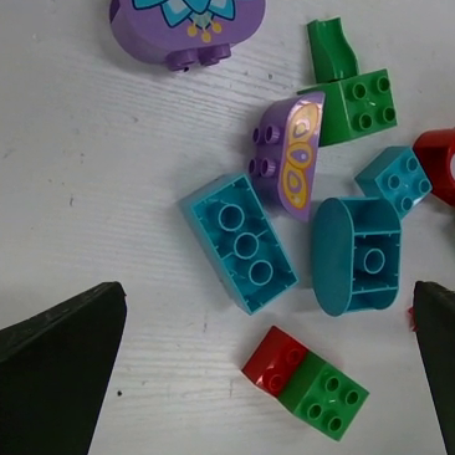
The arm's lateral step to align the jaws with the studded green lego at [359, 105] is 5 centimetres to the right.
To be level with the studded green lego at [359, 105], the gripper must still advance 14 centimetres.
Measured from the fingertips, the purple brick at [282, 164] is 9 centimetres away.
